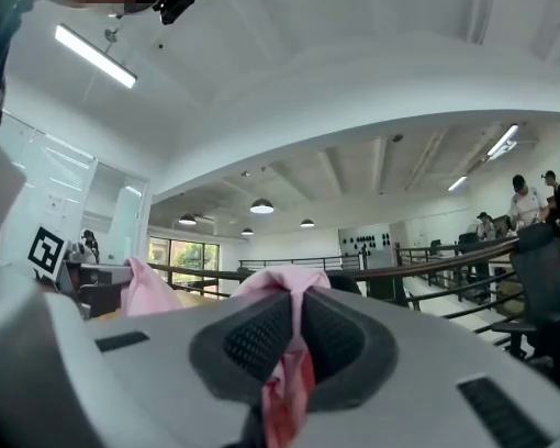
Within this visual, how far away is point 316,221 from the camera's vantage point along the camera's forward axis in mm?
7113

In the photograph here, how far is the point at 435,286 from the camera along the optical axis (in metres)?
3.027

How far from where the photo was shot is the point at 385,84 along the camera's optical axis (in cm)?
115.2

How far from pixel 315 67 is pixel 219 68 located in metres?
1.548

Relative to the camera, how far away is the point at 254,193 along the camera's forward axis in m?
6.467

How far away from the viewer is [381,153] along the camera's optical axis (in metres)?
3.721

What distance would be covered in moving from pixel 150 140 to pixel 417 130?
4.245 metres

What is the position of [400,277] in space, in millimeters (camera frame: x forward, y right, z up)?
(985, 832, -398)

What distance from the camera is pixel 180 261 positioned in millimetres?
6816

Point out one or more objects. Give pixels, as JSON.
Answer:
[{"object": "pink fabric", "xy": [286, 376]}]

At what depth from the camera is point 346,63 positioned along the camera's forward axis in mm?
1432

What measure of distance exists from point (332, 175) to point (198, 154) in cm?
420.6

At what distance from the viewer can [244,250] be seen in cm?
835.9

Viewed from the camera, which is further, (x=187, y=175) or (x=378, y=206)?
(x=378, y=206)

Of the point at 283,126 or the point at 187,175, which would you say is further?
the point at 187,175

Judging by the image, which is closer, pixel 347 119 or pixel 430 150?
pixel 347 119

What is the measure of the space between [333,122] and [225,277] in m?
1.882

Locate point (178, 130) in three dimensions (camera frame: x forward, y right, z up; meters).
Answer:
(3.018, -2.266, 1.970)
